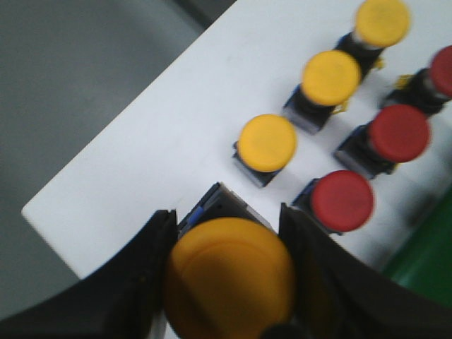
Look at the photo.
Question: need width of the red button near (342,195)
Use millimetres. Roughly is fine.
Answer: 37 millimetres

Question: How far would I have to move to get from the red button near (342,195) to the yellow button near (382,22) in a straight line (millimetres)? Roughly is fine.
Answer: 122 millimetres

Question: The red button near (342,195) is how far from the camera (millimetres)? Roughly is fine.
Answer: 215 millimetres

